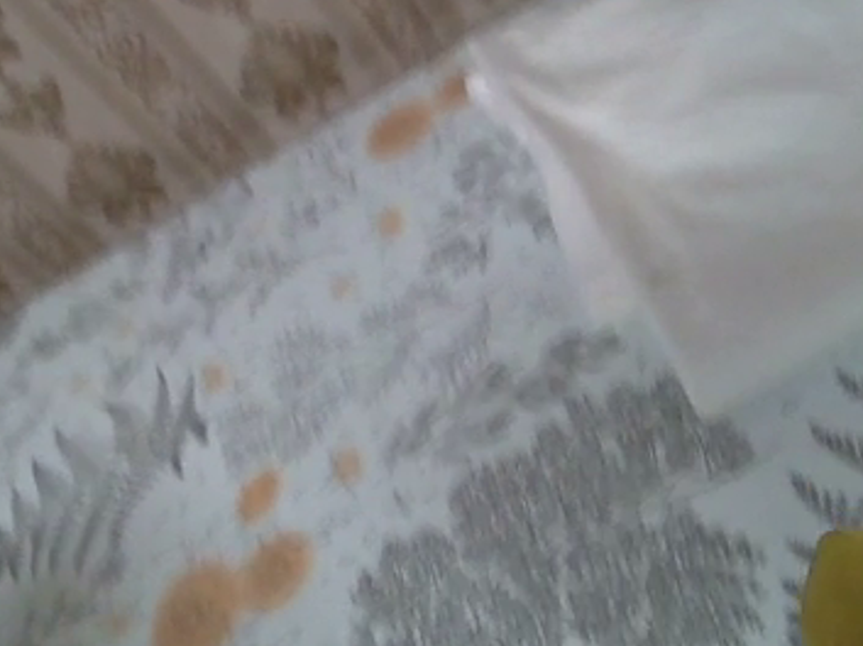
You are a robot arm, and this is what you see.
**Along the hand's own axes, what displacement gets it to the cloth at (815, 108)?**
18.4 centimetres right, 4.0 centimetres down, 26.3 centimetres forward

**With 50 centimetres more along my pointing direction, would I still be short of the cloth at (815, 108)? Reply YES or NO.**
NO

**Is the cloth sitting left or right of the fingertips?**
right

